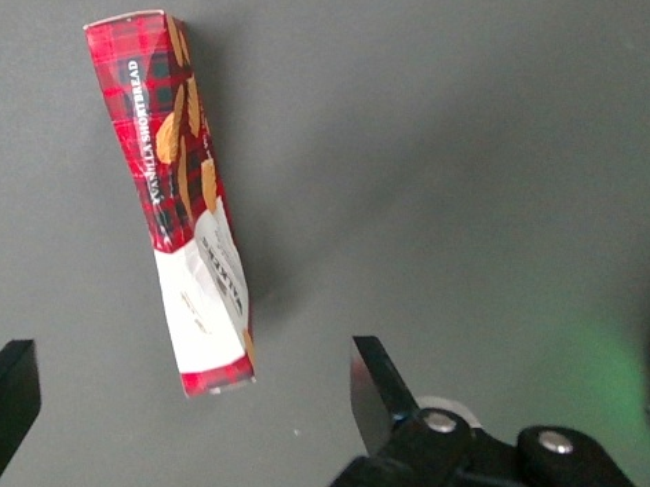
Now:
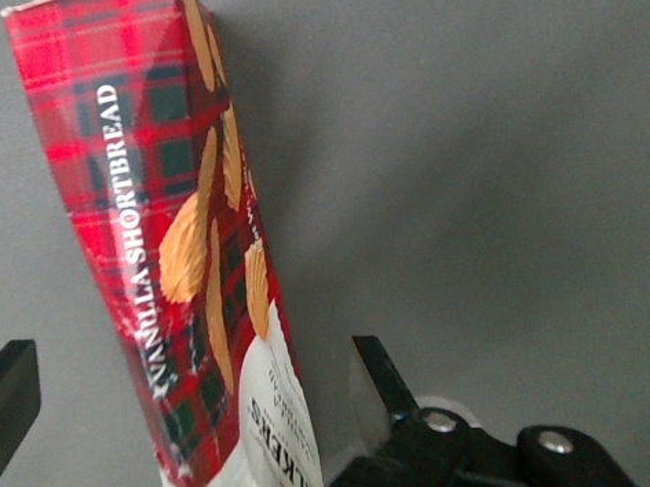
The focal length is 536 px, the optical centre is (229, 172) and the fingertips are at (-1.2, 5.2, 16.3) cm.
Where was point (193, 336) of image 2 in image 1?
[171, 181]
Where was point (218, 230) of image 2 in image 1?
[185, 143]
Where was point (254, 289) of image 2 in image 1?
[206, 184]
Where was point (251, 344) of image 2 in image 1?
[204, 212]
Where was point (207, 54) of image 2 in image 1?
[179, 48]
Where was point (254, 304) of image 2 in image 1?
[206, 192]
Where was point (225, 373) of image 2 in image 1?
[187, 208]
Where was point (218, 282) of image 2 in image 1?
[185, 169]
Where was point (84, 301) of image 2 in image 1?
[103, 200]
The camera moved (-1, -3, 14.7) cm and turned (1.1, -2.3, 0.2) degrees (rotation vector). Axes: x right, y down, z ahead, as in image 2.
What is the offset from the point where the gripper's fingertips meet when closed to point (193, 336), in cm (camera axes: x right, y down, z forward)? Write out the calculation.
In image 1: (171, 181)
Lens distortion: small
Corrected for the turn = (171, 181) rotated by (-1.1, 2.3, -0.2) degrees = (193, 191)
Parallax in y = 191 - 336 = -145 px
Pixels from centre = 191 - 172 = 19 px
Depth = (focal length · move down - pixels from centre · move ahead) / parallax = (536 · (-3) - 19 · 14.7) / (-145) = (-1608 - 279.3) / (-145) = -1887.3 / (-145) = 13.0 cm
Right of the camera = (x - centre x) · depth / focal length = (193 - 229) · 13.0 / 536 = -0.9 cm
Down from the camera = (y - centre y) · depth / focal length = (336 - 172) · 13.0 / 536 = 4.0 cm
From the fingertips = (right, down, depth) - fingertips = (-0.9, 4.0, 13.0) - (-1.2, 5.2, 16.3) = (0.3, -1.2, -3.3) cm
Between the fingers? maybe
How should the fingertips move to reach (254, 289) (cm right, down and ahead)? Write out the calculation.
In image 1: (206, 184)
Lens distortion: small
Corrected for the turn = (206, 184) rotated by (-1.1, 2.3, -0.2) degrees = (228, 194)
Parallax in y = 194 - 289 = -95 px
Pixels from centre = 194 - 172 = 22 px
Depth = (focal length · move down - pixels from centre · move ahead) / parallax = (536 · (-3) - 22 · 14.7) / (-95) = (-1608 - 323.4) / (-95) = -1931.4 / (-95) = 20.3 cm
Right of the camera = (x - centre x) · depth / focal length = (254 - 229) · 20.3 / 536 = 0.9 cm
Down from the camera = (y - centre y) · depth / focal length = (289 - 172) · 20.3 / 536 = 4.4 cm
From the fingertips = (right, down, depth) - fingertips = (0.9, 4.4, 20.3) - (-1.2, 5.2, 16.3) = (2.1, -0.8, 4.0) cm
Between the fingers? no
